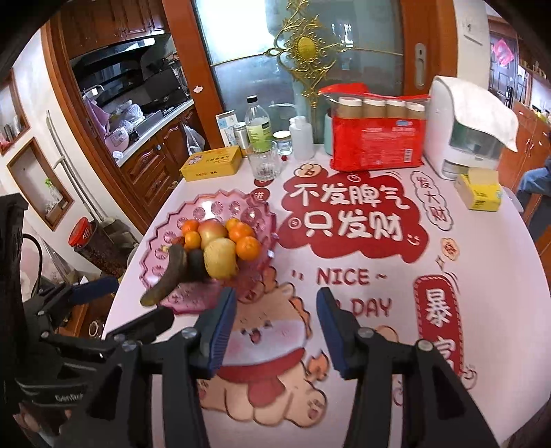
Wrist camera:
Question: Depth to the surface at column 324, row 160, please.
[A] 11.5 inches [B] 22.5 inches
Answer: [B]

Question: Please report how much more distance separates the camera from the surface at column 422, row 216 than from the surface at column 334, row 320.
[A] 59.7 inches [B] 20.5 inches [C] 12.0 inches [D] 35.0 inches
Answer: [C]

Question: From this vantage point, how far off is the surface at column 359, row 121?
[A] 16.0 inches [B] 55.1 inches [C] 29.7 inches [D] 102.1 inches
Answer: [A]

